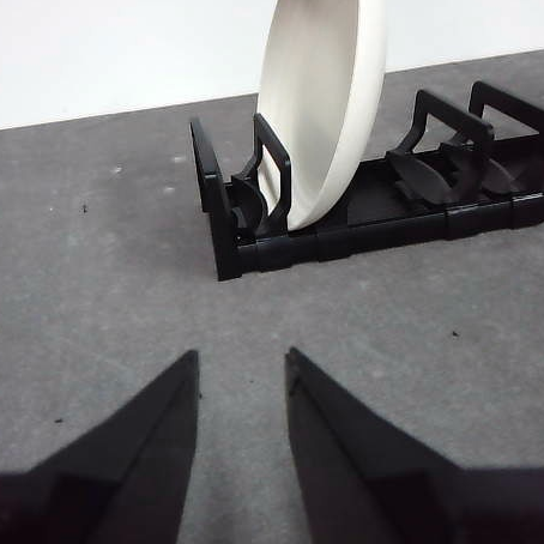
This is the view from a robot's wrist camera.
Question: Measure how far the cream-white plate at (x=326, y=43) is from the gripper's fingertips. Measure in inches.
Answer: The cream-white plate at (x=326, y=43) sits 12.6 inches from the gripper's fingertips.

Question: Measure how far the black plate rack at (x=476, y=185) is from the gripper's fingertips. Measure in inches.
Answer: The black plate rack at (x=476, y=185) sits 11.8 inches from the gripper's fingertips.

